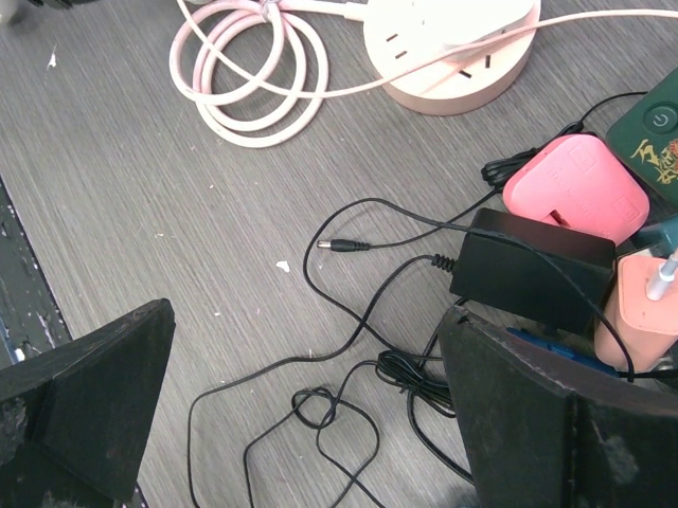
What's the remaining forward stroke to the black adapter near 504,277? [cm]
roughly 6.6 centimetres
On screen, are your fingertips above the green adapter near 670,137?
no
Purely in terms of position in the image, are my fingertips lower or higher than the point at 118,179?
lower
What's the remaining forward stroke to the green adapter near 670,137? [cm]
roughly 9.6 centimetres
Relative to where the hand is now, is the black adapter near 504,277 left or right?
right
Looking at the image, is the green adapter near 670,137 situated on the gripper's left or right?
right
